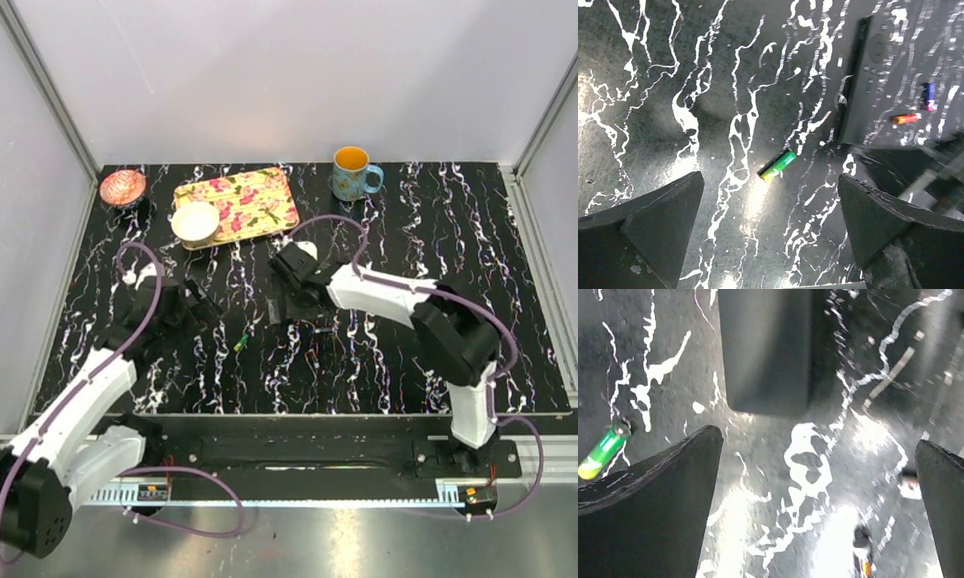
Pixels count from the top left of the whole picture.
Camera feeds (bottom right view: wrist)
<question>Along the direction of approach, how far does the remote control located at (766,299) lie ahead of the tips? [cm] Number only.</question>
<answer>4.1</answer>
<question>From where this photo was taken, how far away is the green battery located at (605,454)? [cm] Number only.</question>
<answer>18.8</answer>
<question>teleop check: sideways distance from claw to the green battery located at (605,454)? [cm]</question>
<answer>left: 11.6</answer>
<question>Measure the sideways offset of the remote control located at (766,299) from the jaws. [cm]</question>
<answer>left: 2.0</answer>
